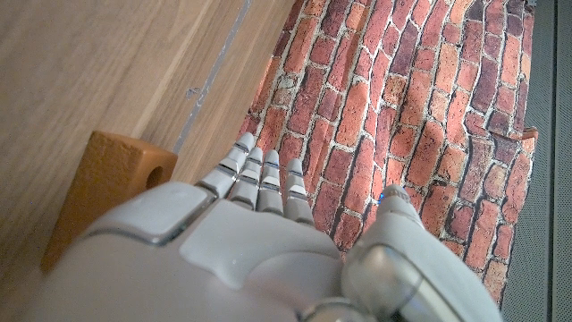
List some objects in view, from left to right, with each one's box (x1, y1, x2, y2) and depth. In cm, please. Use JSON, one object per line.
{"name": "orange wooden block", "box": [40, 131, 177, 272], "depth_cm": 14.2}
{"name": "brick pattern cloth", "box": [240, 0, 534, 305], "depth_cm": 60.1}

